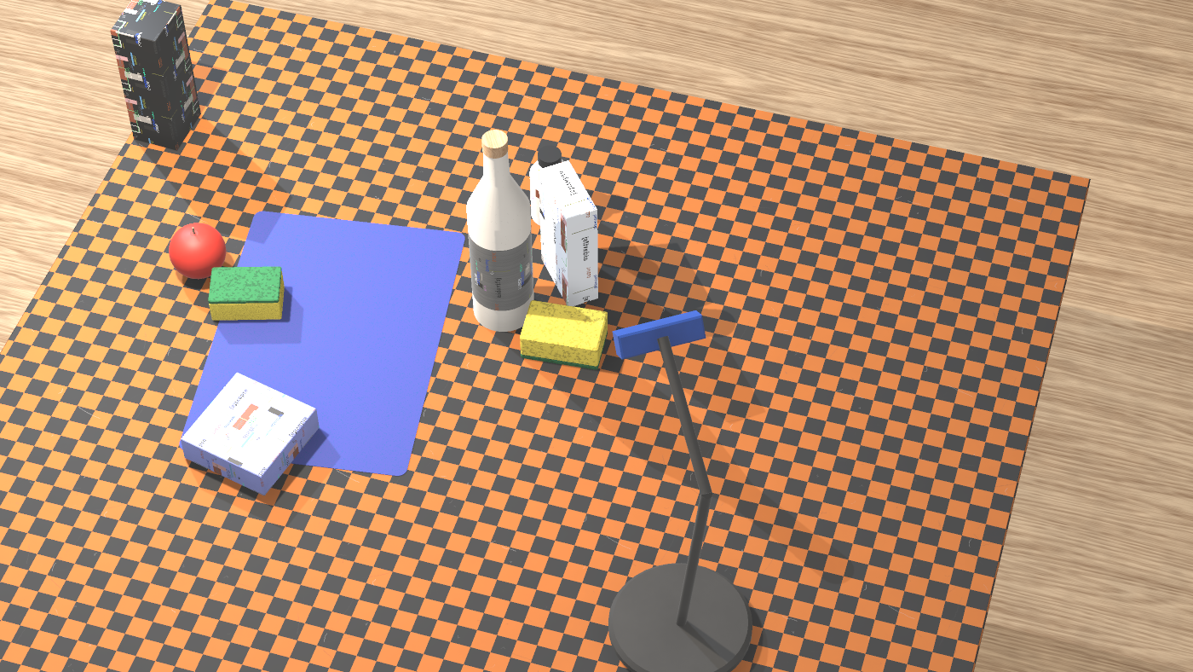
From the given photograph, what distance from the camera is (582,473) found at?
286.1 centimetres

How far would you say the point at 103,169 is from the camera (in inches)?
168.38

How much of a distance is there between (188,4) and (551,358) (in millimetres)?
1856

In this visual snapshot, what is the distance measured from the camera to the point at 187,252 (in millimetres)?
3013

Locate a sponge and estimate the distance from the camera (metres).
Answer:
(246, 293), 2.993 metres

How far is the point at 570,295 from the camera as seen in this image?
3009 millimetres

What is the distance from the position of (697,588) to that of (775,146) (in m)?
0.72

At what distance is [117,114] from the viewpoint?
436.4 cm

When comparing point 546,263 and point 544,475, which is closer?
point 544,475

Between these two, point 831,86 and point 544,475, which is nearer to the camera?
point 544,475

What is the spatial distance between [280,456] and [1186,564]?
1.57m

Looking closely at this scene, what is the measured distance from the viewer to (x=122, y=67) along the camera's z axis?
311.6cm

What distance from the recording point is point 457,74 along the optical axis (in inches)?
129.71

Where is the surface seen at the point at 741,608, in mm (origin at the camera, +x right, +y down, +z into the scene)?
(163, 305, 2717)

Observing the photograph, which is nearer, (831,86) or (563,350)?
(563,350)

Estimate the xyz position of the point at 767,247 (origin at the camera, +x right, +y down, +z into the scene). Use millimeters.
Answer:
(218, -112, 3089)

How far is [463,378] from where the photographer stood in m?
2.96

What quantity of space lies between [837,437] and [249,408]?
2.300 feet
